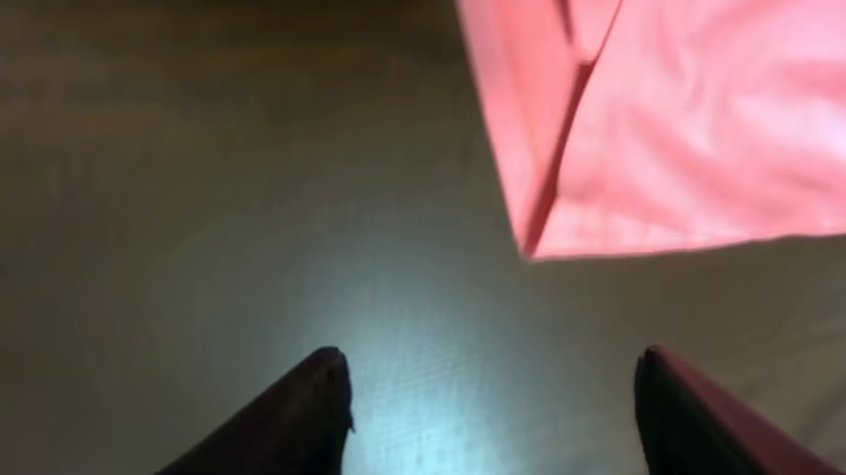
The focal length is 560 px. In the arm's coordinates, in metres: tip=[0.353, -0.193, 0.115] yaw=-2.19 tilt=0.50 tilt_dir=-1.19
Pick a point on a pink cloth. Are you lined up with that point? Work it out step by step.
Pink cloth: pixel (754, 28)
Where the gripper would land: (398, 251)
Error right in the picture ≈ 0.147 m
Error up in the picture ≈ 0.093 m
Picture right, in the arm's axes = (cos(yaw), sin(yaw)) = (cos(-2.19), sin(-2.19)) = (-0.580, -0.814)
Picture up, in the arm's axes = (-sin(yaw), cos(yaw)) = (0.814, -0.580)
Move = error right * picture right + error up * picture up = 0.147 * (-0.580, -0.814) + 0.093 * (0.814, -0.580) = (-0.010, -0.174) m
New position = tip + move = (0.353, -0.193) + (-0.010, -0.174) = (0.343, -0.367) m
Length of the move = sqrt((-0.010)^2 + (-0.174)^2) = 0.174 m
Lined up (within 0.02 m)? 0.174 >= 0.02, so no
